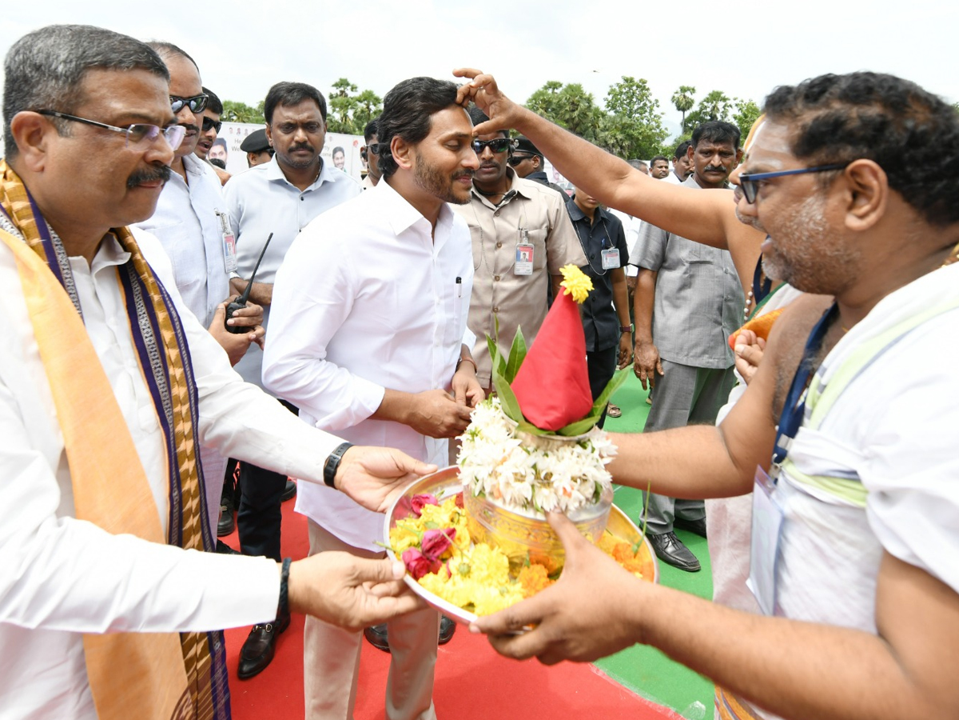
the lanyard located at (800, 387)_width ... 0.019 metres.
